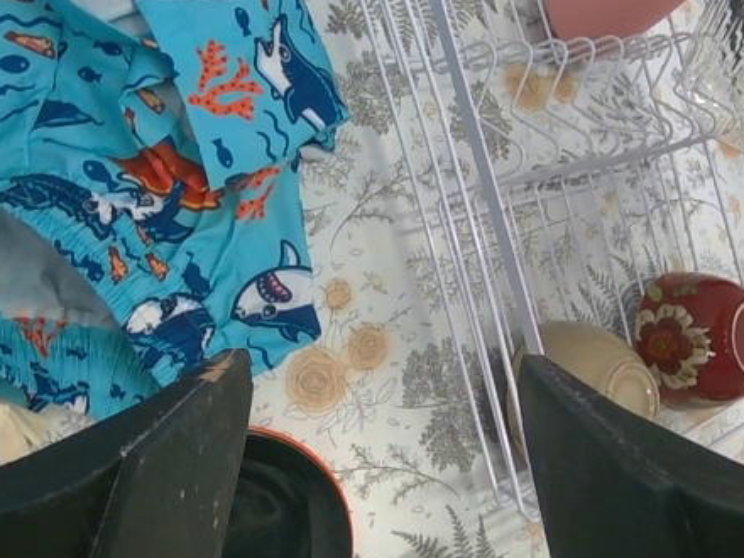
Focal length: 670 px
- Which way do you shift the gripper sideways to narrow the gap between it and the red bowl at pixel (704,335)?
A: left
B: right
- B
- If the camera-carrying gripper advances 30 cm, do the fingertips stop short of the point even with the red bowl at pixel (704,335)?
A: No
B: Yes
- A
